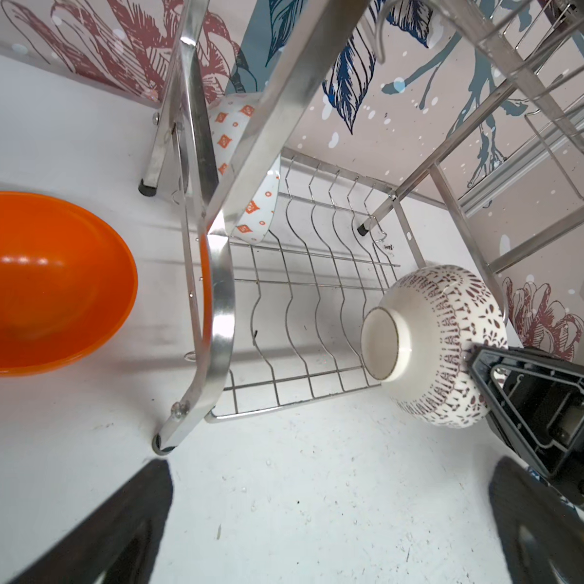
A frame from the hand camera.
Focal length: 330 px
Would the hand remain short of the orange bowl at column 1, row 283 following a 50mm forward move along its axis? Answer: Yep.
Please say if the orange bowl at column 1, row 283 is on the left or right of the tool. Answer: Left.
